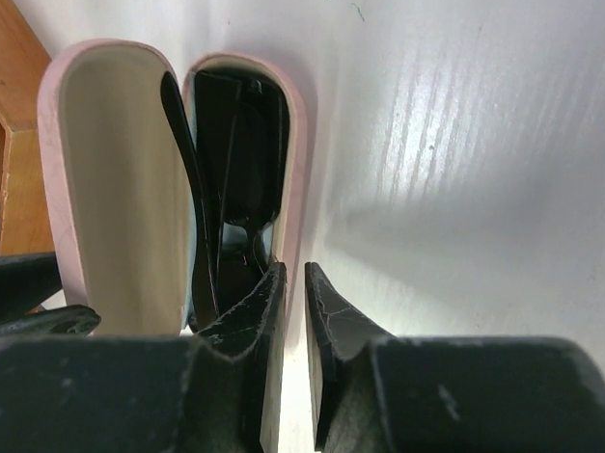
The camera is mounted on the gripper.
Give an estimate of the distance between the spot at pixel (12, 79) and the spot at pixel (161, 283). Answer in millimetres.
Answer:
about 177 millimetres
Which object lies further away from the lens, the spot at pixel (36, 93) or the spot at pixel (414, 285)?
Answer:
the spot at pixel (36, 93)
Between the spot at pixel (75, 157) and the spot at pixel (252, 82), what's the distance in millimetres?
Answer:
about 66 millimetres
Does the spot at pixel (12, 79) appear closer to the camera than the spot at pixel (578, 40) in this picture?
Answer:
nope
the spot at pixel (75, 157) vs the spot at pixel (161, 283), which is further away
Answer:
the spot at pixel (161, 283)
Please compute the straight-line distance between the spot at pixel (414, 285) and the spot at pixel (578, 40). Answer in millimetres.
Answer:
about 90 millimetres
